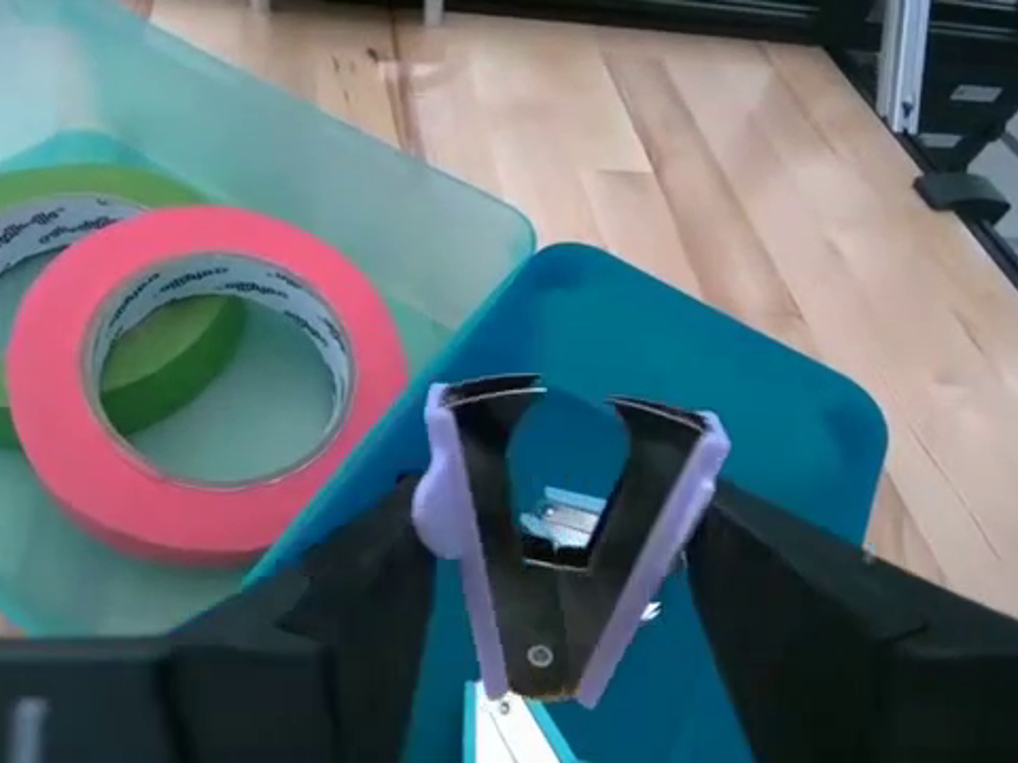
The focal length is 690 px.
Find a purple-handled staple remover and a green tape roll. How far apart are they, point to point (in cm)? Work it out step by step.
Purple-handled staple remover: at (554, 596), depth ≈ 9.2 cm
Green tape roll: at (9, 219), depth ≈ 25.8 cm
Gap in the image plane ≈ 21.5 cm
Depth gap = 25.8 - 9.2 = 16.6 cm
Distance = sqrt(gap in the image plane^2 + depth gap^2) = sqrt(21.5^2 + 16.6^2) = 27.2 cm
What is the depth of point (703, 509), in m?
0.09
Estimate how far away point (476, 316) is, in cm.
21.0
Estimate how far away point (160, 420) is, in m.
0.24
